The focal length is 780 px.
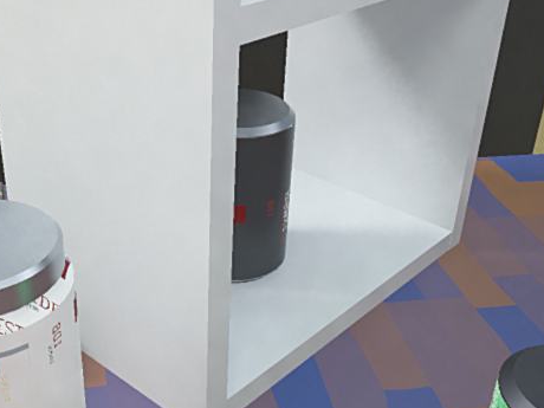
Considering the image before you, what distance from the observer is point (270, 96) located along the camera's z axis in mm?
505

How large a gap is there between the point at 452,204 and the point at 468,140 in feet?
0.17

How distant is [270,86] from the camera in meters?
1.04

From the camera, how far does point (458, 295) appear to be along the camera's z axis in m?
0.54

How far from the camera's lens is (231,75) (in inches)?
12.71

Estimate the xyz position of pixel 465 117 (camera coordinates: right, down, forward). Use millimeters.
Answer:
(133, -59, 547)

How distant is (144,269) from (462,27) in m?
0.28

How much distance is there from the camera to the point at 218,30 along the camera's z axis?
12.10 inches

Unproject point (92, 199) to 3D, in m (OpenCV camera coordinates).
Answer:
(-0.093, -0.002, 0.401)

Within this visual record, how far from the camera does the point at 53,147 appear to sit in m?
0.41

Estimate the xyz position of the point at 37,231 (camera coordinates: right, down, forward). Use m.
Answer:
(-0.094, 0.011, 0.308)

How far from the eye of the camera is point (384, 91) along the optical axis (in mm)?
582

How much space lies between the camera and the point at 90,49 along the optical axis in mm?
359

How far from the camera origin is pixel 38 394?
0.30 m
